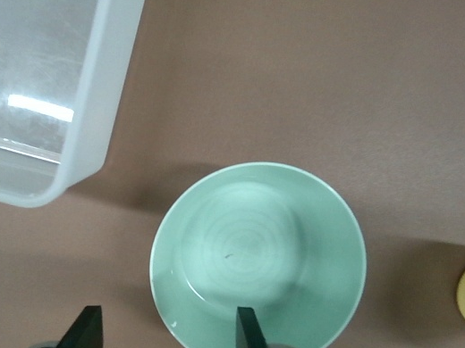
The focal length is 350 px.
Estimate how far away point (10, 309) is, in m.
0.234
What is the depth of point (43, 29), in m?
0.212
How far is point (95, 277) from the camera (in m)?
0.233
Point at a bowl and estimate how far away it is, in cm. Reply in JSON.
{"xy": [261, 236], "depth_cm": 23.3}
